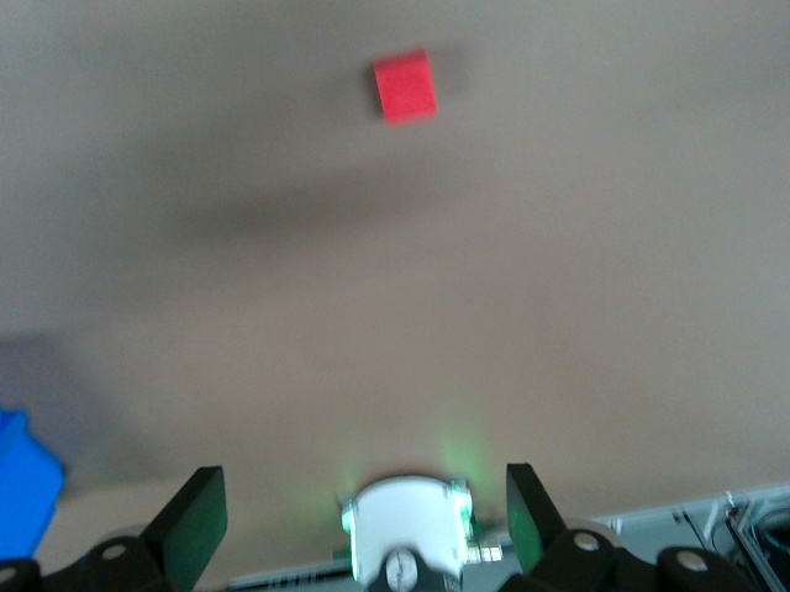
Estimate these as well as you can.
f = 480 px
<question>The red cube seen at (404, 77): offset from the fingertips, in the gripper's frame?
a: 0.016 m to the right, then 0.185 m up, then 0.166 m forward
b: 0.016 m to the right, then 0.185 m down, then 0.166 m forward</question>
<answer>a</answer>
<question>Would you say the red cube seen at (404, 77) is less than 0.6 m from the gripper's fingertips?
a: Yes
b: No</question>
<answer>a</answer>
